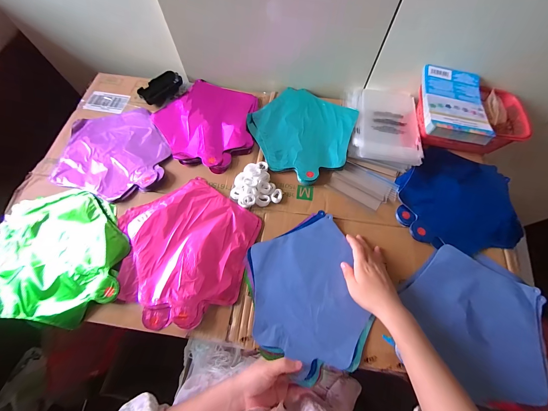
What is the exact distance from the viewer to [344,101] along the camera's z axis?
617 mm

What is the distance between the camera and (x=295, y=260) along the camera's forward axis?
445mm

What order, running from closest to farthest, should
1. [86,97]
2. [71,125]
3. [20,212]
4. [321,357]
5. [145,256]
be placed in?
[321,357] < [145,256] < [20,212] < [71,125] < [86,97]

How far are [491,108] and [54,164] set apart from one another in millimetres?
955

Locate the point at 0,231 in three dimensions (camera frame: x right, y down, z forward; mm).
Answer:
(-540, 51, 473)

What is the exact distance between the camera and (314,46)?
60.3 centimetres

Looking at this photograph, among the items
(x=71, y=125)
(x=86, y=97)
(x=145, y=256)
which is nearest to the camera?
(x=145, y=256)

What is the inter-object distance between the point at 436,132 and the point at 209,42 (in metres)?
0.527

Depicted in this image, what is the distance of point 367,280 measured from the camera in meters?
0.386

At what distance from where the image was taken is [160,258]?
44.6 cm

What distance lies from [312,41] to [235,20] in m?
0.192

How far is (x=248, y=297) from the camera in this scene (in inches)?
16.90

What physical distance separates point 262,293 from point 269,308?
27mm

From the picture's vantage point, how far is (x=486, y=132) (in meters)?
0.446

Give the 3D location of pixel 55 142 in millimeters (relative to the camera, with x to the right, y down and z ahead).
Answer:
(-518, -149, 569)

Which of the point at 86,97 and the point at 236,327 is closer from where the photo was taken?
the point at 236,327

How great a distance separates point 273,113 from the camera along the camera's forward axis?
586 millimetres

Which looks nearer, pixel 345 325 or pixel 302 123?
pixel 345 325

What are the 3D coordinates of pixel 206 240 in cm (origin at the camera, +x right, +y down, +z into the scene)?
(-12.8, 6.7, 45.4)

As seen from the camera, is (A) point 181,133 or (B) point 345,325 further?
(A) point 181,133

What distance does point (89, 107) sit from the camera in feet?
2.011

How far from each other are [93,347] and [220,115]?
3.900 ft

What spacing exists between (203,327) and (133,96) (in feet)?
1.910
